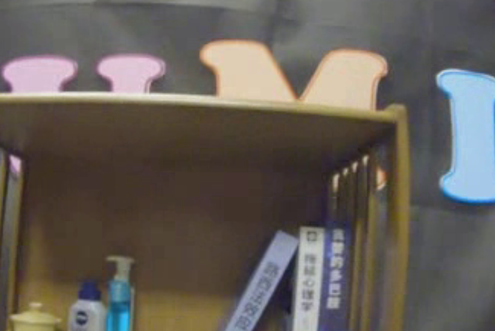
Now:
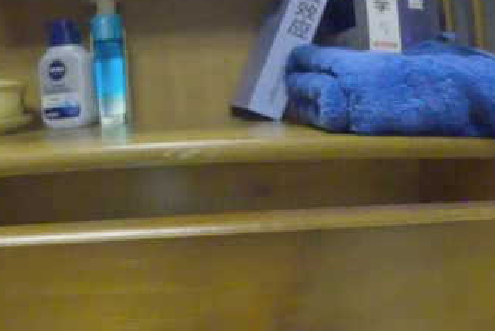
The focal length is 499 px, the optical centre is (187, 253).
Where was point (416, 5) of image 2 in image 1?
[333, 305]
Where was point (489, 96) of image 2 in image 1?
out of view
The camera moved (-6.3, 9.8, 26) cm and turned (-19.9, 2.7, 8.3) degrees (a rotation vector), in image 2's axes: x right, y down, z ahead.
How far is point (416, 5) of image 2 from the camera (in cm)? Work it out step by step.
In image 1: (333, 305)
Lens distortion: too large to triangulate
Depth by eye ≈ 39.4 cm
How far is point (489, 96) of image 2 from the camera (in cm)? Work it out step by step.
In image 1: out of view, so can't triangulate
Depth by eye ≈ 25.2 cm
